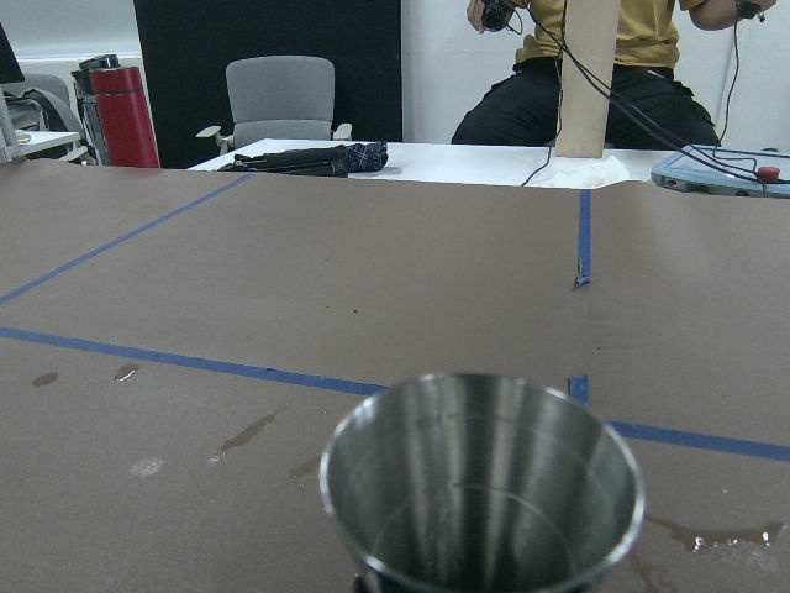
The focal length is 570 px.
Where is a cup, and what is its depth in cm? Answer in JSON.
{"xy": [482, 482], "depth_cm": 14.9}
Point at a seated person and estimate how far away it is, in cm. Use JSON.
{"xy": [640, 101], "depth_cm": 135.8}
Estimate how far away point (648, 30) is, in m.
1.416
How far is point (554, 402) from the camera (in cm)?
12.9
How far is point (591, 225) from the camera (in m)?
0.519
